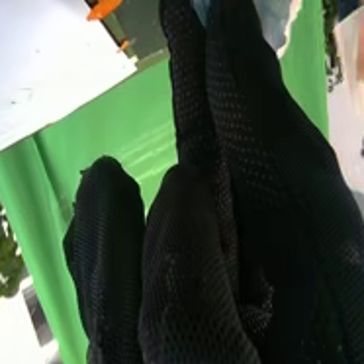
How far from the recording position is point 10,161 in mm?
1266

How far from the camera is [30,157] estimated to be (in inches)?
50.79

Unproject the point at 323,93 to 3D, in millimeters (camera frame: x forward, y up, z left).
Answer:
(1303, 301, -854)

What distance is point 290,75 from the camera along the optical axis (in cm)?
125.8

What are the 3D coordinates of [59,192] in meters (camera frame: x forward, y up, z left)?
(1.324, -0.036, 0.728)

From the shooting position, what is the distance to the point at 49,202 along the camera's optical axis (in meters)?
1.34

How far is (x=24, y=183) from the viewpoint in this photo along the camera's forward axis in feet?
4.25

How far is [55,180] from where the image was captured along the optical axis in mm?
1319

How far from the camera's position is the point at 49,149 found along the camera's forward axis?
130.1 cm

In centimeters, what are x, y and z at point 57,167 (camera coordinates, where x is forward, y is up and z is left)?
(131.0, 4.9, 73.2)

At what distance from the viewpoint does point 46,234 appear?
1.35m

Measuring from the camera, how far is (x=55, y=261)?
1375mm
